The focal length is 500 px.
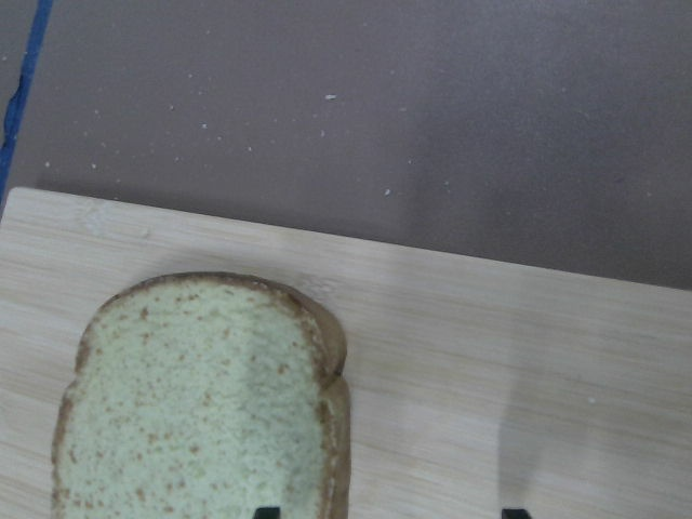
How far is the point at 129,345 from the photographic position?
188 millimetres

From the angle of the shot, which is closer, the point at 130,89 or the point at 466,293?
the point at 466,293

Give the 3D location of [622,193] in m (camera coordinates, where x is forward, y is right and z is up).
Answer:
(0.187, 0.103, 0.024)

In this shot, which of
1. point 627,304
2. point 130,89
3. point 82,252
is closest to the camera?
point 627,304

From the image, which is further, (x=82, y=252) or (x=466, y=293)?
(x=82, y=252)

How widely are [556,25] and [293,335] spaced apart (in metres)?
0.161

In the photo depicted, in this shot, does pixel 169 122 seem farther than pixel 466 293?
Yes

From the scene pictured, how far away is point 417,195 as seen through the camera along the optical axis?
206mm

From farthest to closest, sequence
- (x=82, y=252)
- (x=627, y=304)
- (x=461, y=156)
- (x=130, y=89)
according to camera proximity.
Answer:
(x=130, y=89) → (x=82, y=252) → (x=461, y=156) → (x=627, y=304)

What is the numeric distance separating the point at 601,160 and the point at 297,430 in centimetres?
15.0

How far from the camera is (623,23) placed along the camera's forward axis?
195 millimetres

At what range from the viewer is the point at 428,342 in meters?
0.182

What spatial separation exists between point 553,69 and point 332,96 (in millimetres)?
91

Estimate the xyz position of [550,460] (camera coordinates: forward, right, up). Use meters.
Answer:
(0.167, 0.068, -0.068)

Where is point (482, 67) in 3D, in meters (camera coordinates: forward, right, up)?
(0.206, 0.056, 0.079)

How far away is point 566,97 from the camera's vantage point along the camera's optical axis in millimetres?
196

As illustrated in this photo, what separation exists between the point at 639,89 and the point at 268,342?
0.553 feet

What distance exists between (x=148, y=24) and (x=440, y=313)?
0.205 metres

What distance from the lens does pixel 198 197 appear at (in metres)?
0.232

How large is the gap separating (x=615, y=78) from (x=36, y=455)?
0.285 meters

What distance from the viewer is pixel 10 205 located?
23.7 centimetres

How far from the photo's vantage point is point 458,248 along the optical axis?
0.652ft

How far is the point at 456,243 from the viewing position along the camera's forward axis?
0.199 m
